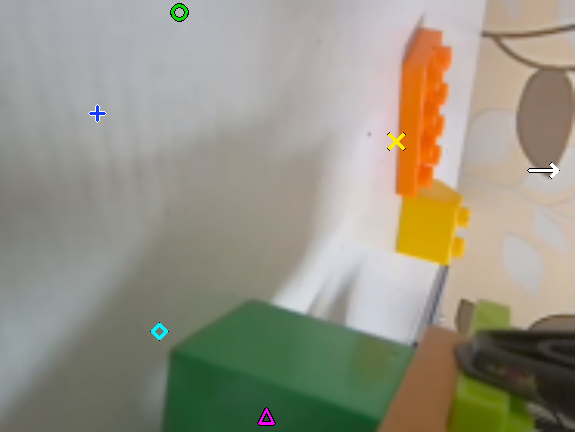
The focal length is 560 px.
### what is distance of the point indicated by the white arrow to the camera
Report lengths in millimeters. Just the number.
579

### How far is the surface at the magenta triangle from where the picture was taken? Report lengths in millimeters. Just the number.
95

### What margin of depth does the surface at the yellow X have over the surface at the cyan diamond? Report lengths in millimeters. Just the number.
145

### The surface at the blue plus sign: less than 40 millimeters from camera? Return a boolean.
False

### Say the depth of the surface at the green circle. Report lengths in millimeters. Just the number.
80

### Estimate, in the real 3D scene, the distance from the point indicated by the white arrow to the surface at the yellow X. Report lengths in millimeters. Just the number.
421

